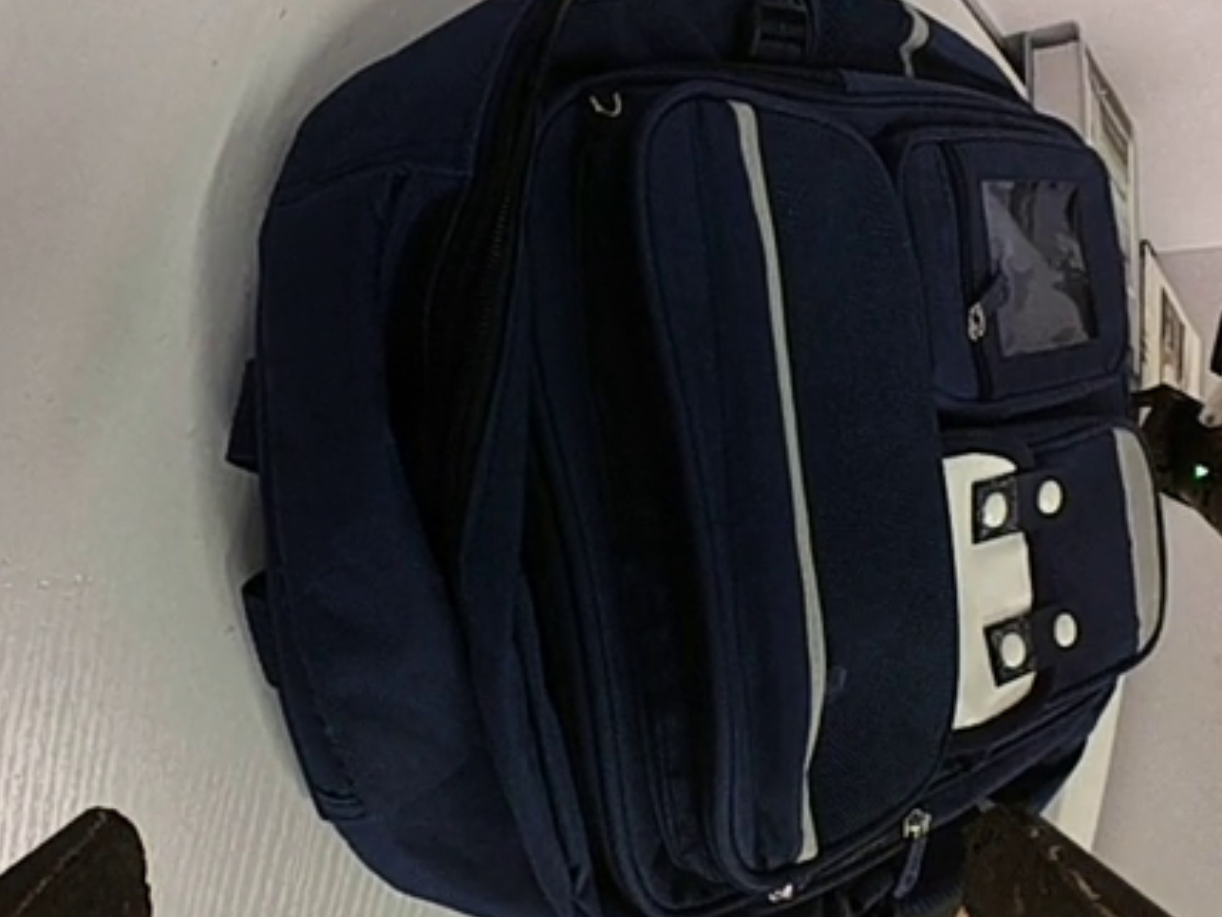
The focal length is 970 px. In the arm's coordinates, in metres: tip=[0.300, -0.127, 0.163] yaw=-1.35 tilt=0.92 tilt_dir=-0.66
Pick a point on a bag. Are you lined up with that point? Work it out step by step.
Bag: pixel (685, 425)
Where the gripper would land if it went straight down: (94, 637)
Error right in the image ≈ 0.112 m
Error up in the image ≈ 0.053 m
Image right, in the arm's axes = (cos(yaw), sin(yaw)) = (cos(-1.35), sin(-1.35)) = (0.219, -0.976)
Image up, in the arm's axes = (-sin(yaw), cos(yaw)) = (0.976, 0.219)
Move = error right × image right + error up × image up = 0.112 × (0.219, -0.976) + 0.053 × (0.976, 0.219) = (0.076, -0.098) m
Goal = tip + move = (0.300, -0.127) + (0.076, -0.098) = (0.376, -0.225) m
Distance to move = √(0.076² + (-0.098)²) = 0.124 m
Lined up (within 0.02 m)? 0.124 ≥ 0.02, so no
